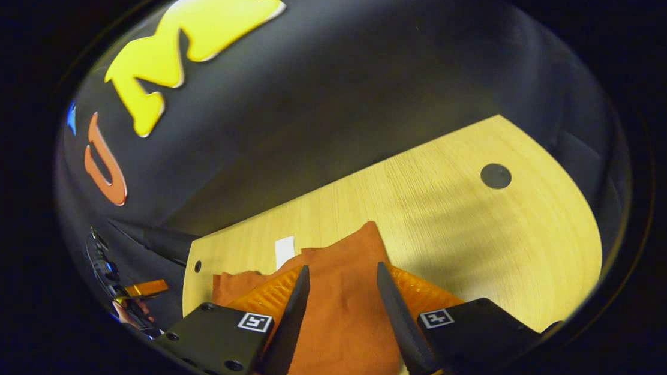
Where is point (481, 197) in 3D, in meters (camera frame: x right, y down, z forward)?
(0.239, 0.017, 0.246)

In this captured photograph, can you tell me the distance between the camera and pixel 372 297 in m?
0.22

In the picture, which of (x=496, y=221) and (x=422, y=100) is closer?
(x=496, y=221)

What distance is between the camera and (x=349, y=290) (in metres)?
0.25

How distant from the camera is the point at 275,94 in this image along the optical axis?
21.0 centimetres

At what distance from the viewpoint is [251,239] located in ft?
1.46

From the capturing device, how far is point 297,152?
31.7 cm

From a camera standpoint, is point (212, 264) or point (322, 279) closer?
point (322, 279)

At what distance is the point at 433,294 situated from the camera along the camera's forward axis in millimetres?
82

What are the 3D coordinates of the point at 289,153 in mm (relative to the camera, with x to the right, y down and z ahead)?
(-75, -64, 316)

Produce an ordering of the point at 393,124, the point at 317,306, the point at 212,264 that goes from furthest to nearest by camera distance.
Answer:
the point at 212,264 → the point at 393,124 → the point at 317,306

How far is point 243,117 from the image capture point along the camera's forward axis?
229 mm

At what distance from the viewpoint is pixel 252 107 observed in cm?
21.9

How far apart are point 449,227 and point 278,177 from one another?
1.043 ft

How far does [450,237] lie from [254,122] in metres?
0.34

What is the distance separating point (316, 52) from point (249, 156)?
0.21 m

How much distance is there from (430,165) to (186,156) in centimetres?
44.3

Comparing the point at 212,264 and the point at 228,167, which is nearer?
the point at 228,167

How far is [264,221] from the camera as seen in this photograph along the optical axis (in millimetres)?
461

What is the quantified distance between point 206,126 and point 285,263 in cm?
31.1

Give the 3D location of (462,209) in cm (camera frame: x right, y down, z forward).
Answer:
(20.2, 3.9, 25.3)

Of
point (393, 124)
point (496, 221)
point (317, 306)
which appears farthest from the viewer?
point (393, 124)

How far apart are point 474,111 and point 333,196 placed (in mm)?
364
